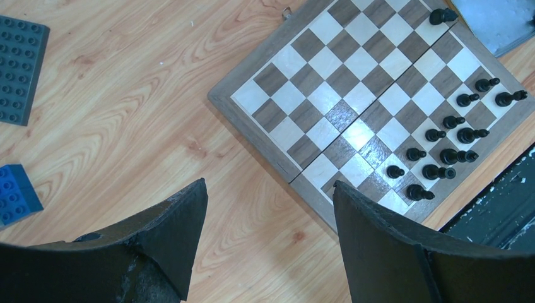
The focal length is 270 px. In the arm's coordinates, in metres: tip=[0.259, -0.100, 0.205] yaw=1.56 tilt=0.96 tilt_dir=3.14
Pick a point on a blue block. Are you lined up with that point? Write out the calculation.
Blue block: pixel (16, 192)
Going straight down, the gripper lands at: (272, 178)
Gap right in the image ≈ -0.301 m
Gap up in the image ≈ -0.020 m
Image right, in the arm's axes = (cos(yaw), sin(yaw)) = (cos(1.56), sin(1.56)) = (0.011, 1.000)
Image up, in the arm's axes = (-sin(yaw), cos(yaw)) = (-1.000, 0.011)
Move = gap right * image right + gap up * image up = -0.301 * (0.011, 1.000) + (-0.020) * (-1.000, 0.011) = (0.017, -0.301) m
Goal = tip + move = (0.259, -0.100) + (0.017, -0.301) = (0.276, -0.401) m
Length of the move = sqrt(0.017^2 + (-0.301)^2) = 0.301 m
Lined up (within 0.02 m)? 0.301 >= 0.02, so no
